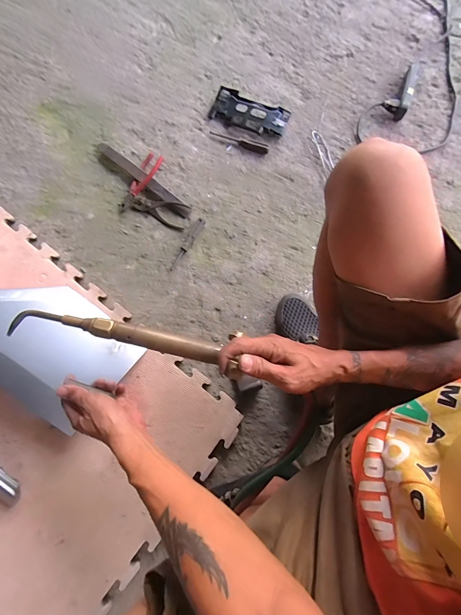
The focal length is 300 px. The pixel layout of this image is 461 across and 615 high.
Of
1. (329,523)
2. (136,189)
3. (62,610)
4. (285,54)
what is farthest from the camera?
(285,54)

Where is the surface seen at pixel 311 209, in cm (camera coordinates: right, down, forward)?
(20.7, -24.9, 76.0)

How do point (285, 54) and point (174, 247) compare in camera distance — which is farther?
point (285, 54)

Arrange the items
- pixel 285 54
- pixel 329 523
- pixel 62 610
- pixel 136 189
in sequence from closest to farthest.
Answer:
pixel 329 523, pixel 62 610, pixel 136 189, pixel 285 54

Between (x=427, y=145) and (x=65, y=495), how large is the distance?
3.934ft

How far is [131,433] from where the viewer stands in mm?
392

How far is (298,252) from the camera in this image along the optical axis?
73.6 cm

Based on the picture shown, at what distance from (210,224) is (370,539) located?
66.2 cm

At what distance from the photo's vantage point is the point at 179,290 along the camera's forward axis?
720 mm

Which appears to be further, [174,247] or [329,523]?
[174,247]

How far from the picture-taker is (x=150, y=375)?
2.155ft

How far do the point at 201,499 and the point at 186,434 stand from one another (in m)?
0.306

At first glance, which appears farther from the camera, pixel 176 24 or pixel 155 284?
pixel 176 24

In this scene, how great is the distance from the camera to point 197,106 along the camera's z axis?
82.8 centimetres

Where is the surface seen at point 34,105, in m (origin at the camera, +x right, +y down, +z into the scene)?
(-0.549, -0.565, 0.836)

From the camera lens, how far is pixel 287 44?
86.3 centimetres

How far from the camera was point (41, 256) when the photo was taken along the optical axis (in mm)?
718

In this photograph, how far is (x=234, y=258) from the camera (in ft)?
2.417

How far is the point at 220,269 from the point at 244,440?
0.392 meters

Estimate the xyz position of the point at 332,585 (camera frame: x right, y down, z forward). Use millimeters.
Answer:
(106, 289, 311)

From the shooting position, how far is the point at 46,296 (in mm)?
633

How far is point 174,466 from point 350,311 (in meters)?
0.295

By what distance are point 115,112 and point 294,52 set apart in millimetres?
538
